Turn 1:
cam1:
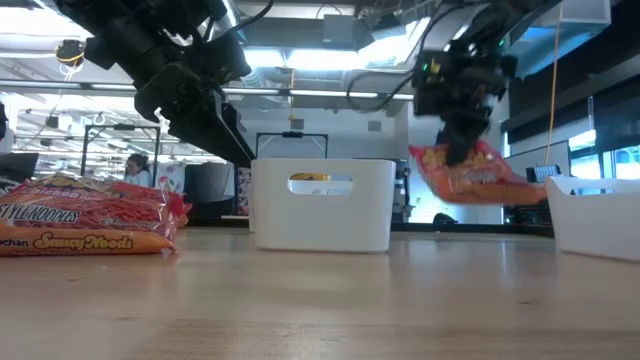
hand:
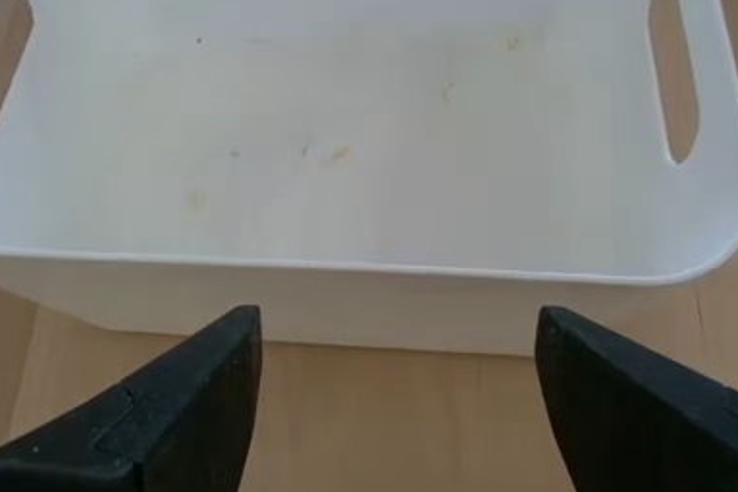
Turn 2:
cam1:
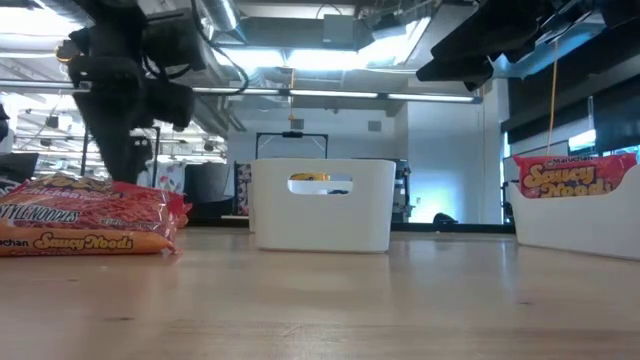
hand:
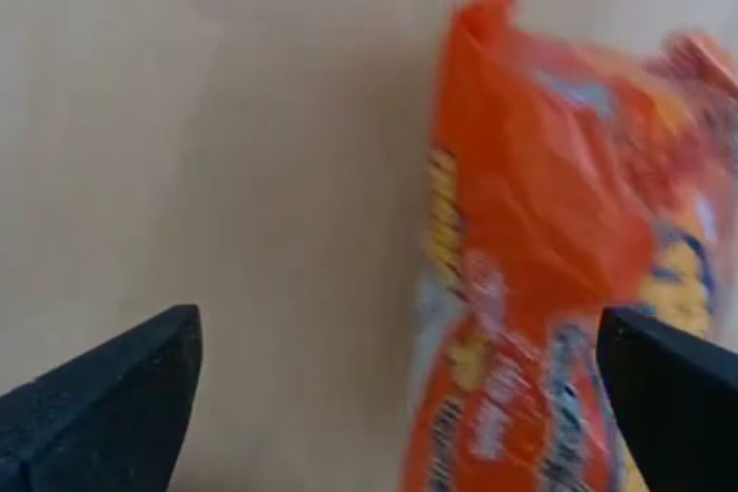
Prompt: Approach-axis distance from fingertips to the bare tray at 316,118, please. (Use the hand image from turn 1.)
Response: About 13.3 cm.

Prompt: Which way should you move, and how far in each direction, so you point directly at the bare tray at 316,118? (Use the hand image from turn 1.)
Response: 1.9 cm left, 1.2 cm up.

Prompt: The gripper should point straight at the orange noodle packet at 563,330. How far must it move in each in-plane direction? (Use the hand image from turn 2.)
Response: 3.4 cm right, 0.7 cm down.

